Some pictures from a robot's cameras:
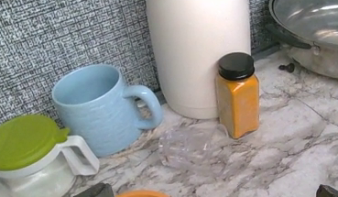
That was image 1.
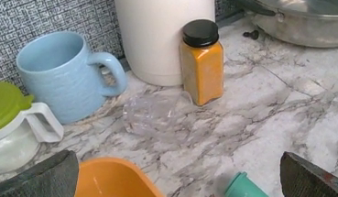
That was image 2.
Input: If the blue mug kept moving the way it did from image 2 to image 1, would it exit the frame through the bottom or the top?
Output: The bottom.
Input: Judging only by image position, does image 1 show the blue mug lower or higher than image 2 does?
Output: Lower.
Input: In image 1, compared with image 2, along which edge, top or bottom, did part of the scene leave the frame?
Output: Bottom.
